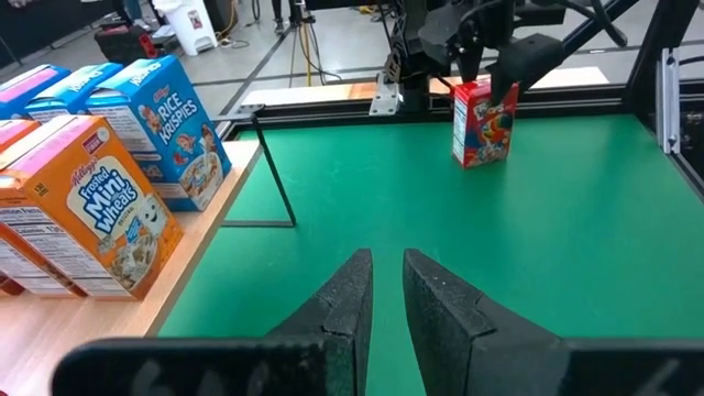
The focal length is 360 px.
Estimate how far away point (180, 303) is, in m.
0.448
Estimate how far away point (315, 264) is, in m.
0.459
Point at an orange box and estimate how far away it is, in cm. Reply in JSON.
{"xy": [89, 213], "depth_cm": 22.9}
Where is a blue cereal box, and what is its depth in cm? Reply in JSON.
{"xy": [147, 102], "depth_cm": 27.3}
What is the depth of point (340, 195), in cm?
54.7
